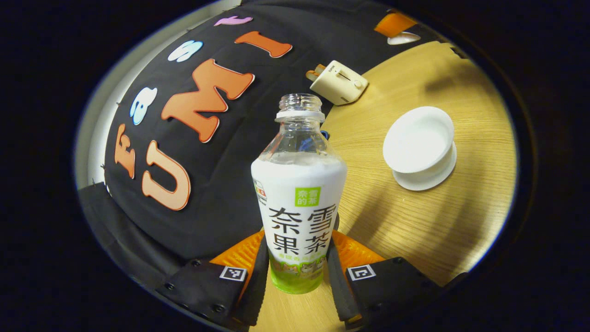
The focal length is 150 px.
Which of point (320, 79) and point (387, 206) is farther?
point (320, 79)

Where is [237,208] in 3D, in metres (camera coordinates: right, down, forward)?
(-0.229, 0.184, 0.544)

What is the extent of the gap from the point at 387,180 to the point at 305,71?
0.571 meters

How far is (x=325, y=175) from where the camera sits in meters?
0.073

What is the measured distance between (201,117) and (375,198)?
22.77 inches

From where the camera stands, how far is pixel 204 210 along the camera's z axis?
0.494m

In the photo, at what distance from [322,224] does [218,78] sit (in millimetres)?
627

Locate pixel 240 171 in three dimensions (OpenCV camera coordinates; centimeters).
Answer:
(-19.8, 1.4, 52.2)

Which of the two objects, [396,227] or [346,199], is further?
[346,199]

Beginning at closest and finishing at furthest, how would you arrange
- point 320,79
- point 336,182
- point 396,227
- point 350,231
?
1. point 336,182
2. point 396,227
3. point 350,231
4. point 320,79

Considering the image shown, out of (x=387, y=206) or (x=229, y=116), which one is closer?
(x=387, y=206)

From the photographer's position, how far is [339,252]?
0.312 feet

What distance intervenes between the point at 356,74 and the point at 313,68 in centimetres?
21.3

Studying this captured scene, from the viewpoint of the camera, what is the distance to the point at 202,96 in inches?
16.25

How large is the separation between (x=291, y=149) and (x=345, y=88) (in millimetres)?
447

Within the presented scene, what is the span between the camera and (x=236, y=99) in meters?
0.461

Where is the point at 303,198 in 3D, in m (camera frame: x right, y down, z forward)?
(0.005, 0.018, 0.075)

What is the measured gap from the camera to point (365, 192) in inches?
7.96

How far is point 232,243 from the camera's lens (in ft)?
1.844

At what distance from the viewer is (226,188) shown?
1.682 feet

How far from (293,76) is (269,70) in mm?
103

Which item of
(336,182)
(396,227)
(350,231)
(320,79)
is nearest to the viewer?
(336,182)

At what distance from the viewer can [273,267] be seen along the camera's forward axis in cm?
10.8
